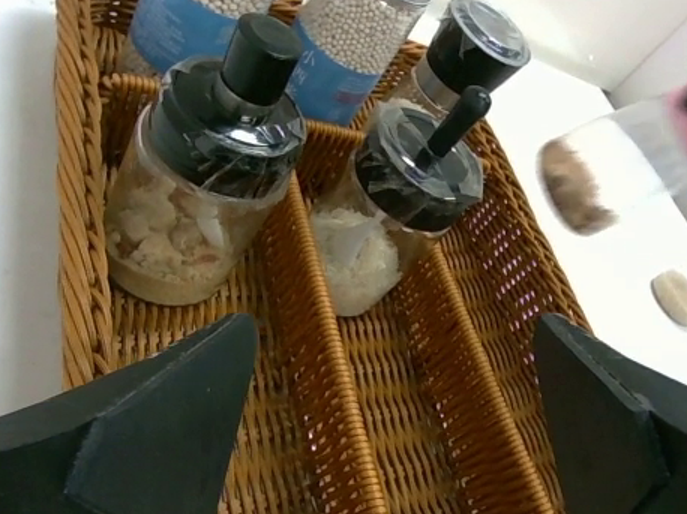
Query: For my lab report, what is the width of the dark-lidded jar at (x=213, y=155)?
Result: 6.1 centimeters
